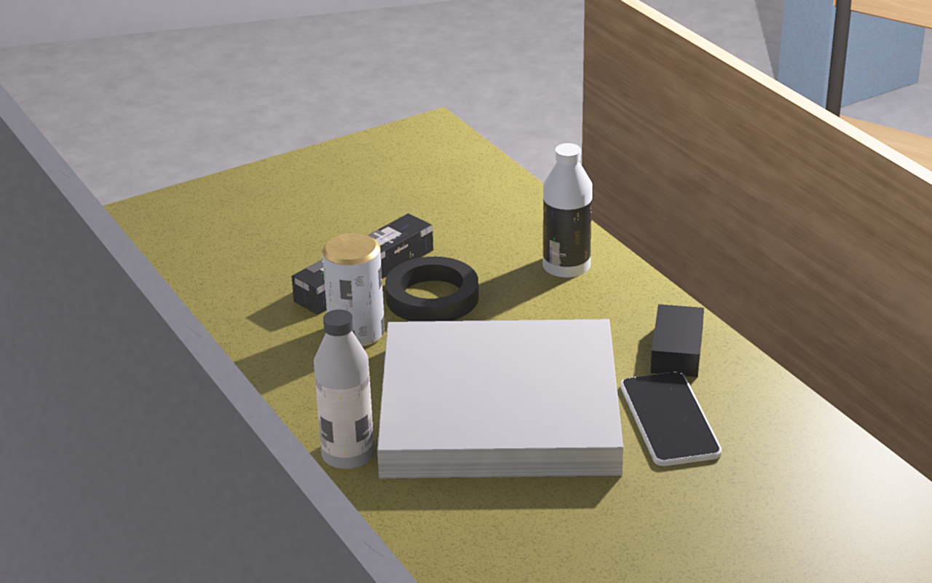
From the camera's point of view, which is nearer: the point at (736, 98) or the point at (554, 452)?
the point at (554, 452)

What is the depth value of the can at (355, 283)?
197 centimetres

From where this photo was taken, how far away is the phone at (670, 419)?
188 centimetres

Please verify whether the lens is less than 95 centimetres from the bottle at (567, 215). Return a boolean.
false

